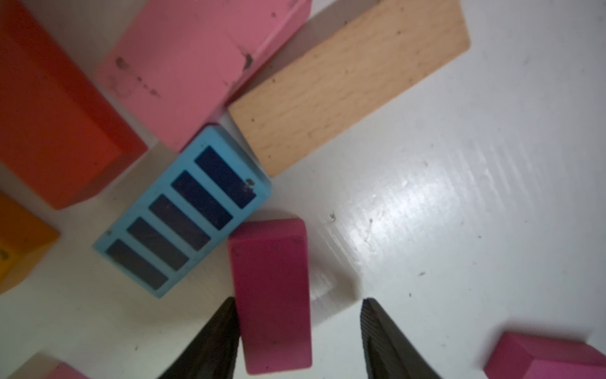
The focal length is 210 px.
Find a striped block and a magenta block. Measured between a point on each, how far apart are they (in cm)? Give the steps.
Striped block: at (183, 209), depth ≈ 6.9 cm
Magenta block: at (270, 288), depth ≈ 7.8 cm
Gap in the image plane ≈ 3.9 cm
Depth gap = 7.8 − 6.9 = 0.9 cm
Straight-line distance = √(gap in the image plane² + depth gap²) = √(3.9² + 0.9²) = 4.0 cm
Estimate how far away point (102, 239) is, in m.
0.07
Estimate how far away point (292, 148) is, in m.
0.07
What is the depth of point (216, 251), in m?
0.09
